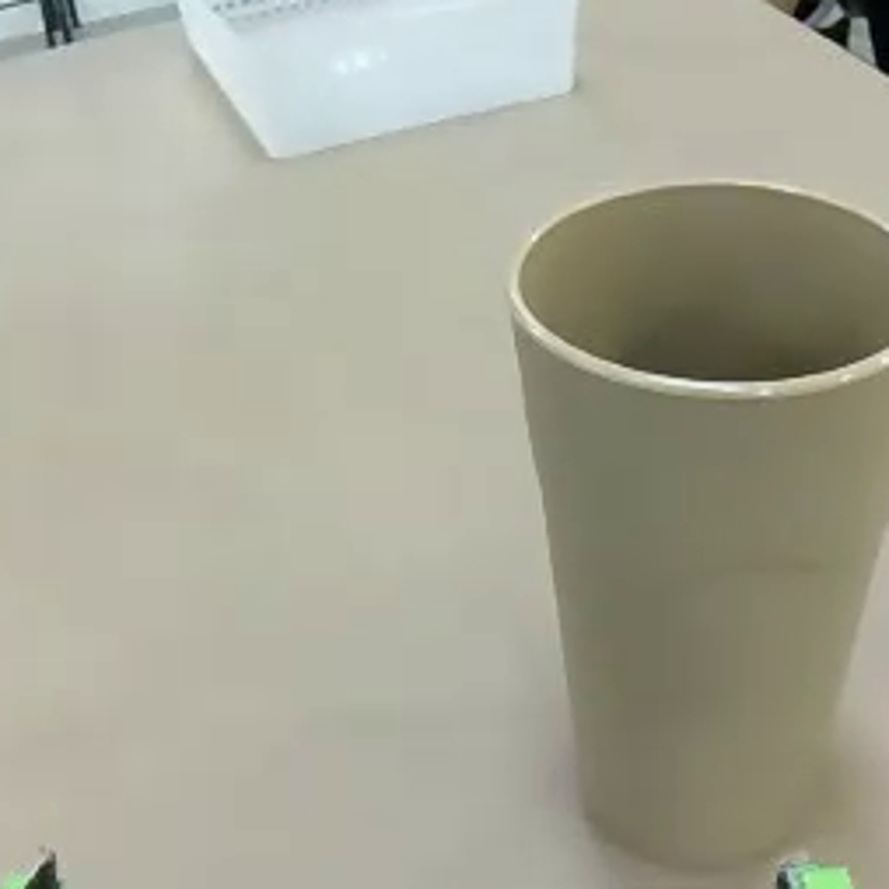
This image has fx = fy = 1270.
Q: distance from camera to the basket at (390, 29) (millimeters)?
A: 668 millimeters, roughly.
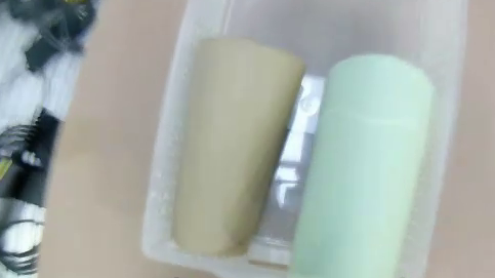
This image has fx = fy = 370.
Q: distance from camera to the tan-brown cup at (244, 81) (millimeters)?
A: 243 millimeters, roughly.
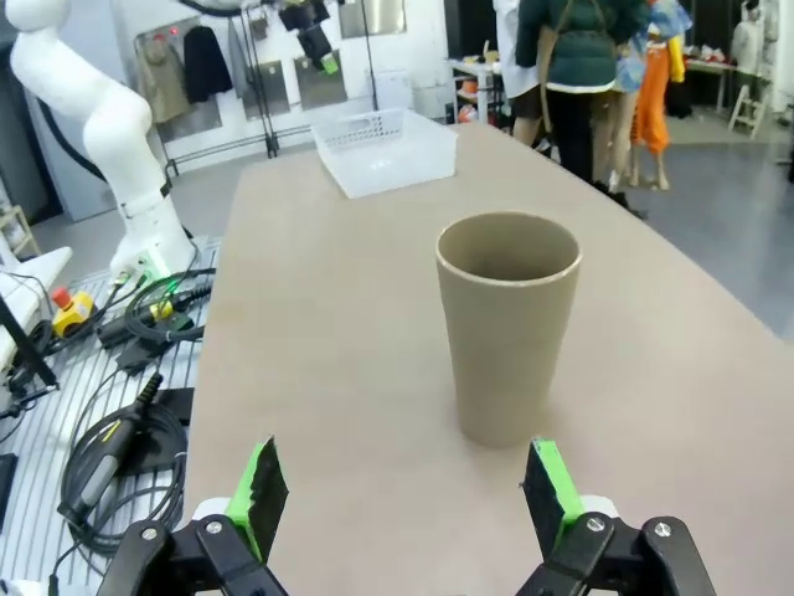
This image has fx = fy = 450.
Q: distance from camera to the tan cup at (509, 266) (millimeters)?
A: 298 millimeters, roughly.
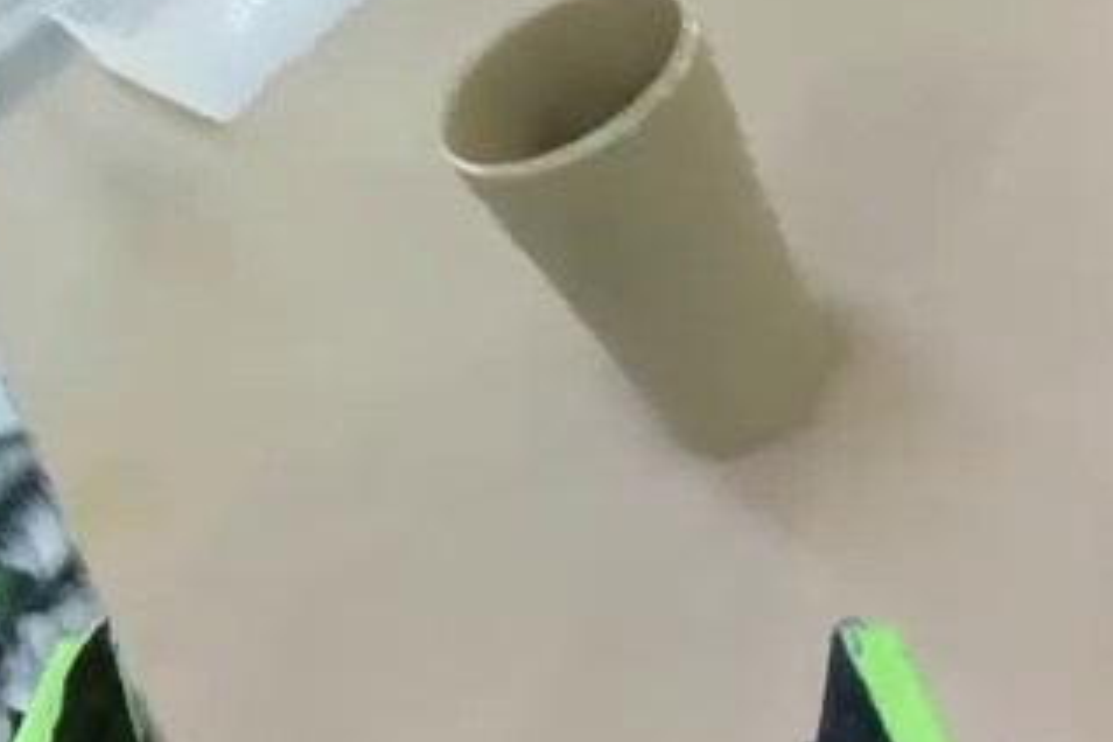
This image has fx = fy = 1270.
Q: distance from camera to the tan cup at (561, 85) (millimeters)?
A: 412 millimeters, roughly.
